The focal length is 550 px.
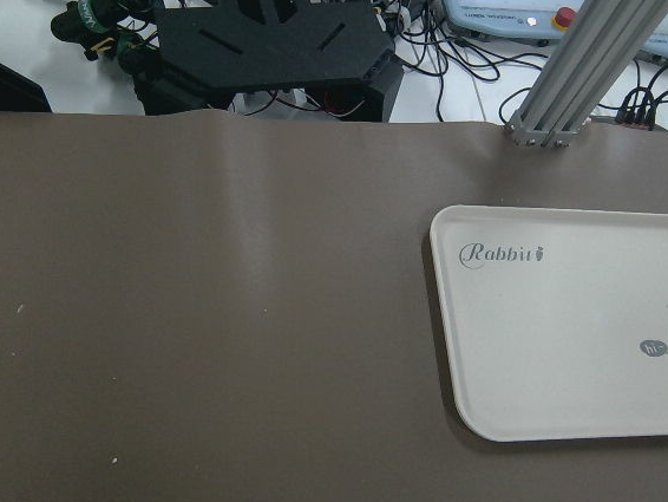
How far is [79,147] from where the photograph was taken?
514mm

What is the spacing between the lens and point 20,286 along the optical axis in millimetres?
442

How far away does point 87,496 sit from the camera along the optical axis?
1.233 ft

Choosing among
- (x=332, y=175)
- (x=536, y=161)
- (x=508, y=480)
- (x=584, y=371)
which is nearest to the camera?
(x=508, y=480)

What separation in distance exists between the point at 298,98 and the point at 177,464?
48.2cm

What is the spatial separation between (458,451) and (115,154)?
1.311ft

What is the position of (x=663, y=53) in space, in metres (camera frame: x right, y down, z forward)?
(0.511, -0.306, 0.847)

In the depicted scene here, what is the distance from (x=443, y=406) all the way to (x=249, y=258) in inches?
8.14

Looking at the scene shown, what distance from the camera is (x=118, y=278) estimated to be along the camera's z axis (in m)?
0.457

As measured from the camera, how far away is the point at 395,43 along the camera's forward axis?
2.634 ft

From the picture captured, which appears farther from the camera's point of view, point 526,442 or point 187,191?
point 187,191

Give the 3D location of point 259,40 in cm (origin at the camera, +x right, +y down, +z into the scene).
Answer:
(-7.9, -22.1, 58.5)

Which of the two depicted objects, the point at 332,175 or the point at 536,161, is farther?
the point at 536,161

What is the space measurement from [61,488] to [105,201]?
0.777ft

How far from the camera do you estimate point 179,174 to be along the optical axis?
515 millimetres

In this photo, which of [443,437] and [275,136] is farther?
[275,136]

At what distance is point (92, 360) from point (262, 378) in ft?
0.426

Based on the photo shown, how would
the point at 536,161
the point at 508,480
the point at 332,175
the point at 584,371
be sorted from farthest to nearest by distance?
the point at 536,161, the point at 332,175, the point at 584,371, the point at 508,480

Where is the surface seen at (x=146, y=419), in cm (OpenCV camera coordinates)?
(-13.8, 12.5, 40.6)

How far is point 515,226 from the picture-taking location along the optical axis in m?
0.540

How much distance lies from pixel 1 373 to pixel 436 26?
727mm

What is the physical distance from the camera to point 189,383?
0.423m

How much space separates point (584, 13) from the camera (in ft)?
1.526
